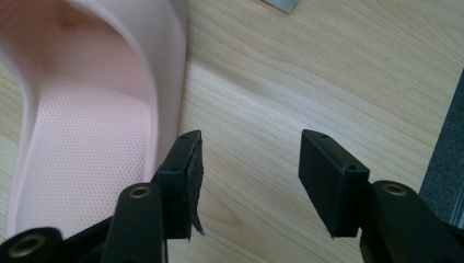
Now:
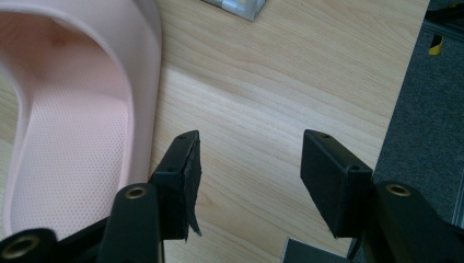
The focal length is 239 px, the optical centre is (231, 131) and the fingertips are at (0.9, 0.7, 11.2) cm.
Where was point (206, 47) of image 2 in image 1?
[236, 41]
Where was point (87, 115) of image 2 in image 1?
[102, 115]
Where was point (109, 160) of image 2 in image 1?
[131, 164]
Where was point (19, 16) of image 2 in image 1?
out of view
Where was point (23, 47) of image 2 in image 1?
[27, 32]
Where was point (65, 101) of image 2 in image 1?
[77, 97]
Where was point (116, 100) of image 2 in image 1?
[136, 99]
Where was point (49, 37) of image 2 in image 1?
[58, 20]
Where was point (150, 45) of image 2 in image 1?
[176, 37]
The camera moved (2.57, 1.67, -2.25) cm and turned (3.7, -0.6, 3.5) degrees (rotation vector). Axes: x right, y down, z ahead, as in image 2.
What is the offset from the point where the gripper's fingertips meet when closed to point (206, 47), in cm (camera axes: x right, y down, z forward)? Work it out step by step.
Match in image 1: (236, 41)
Lens distortion: small
With the camera's turn undone = (236, 41) rotated by (-3.7, 0.6, -3.5) degrees = (233, 58)
Parallax in x = 233 − 206 = 27 px
Pixels from centre = 233 − 231 = 2 px
Depth = (focal length × move right − pixels from centre × move ahead) / parallax = (239 × 2.57 − 2 × (-2.25)) / 27 = (614.23 − (-4.5)) / 27 = 618.73 / 27 = 22.9 cm
Right of the camera = (x − centre x) × depth / focal length = (206 − 231) × 22.9 / 239 = -2.4 cm
Down from the camera = (y − centre y) × depth / focal length = (47 − 131) × 22.9 / 239 = -8.0 cm
Offset = (right, down, depth) − fingertips = (-2.4, -8.0, 22.9) − (0.9, 0.7, 11.2) = (-3.3, -8.7, 11.7) cm
If I closed now, would that point be between the fingertips? no
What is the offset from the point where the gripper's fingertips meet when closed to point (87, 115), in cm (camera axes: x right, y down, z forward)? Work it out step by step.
Match in image 1: (102, 115)
Lens distortion: small
With the camera's turn undone = (102, 115) rotated by (-3.7, 0.6, -3.5) degrees = (105, 138)
Parallax in y = 138 − 115 = 23 px
Pixels from centre = 138 − 131 = 7 px
Depth = (focal length × move down − pixels from centre × move ahead) / parallax = (239 × 1.67 − 7 × (-2.25)) / 23 = (399.13 − (-15.75)) / 23 = 414.88 / 23 = 18.0 cm
Right of the camera ≈ -11.0 cm
Down from the camera ≈ -1.2 cm
Offset = (right, down, depth) − fingertips = (-11.0, -1.2, 18.0) − (0.9, 0.7, 11.2) = (-11.9, -1.9, 6.8) cm
If I closed now, would that point be between the fingertips? no
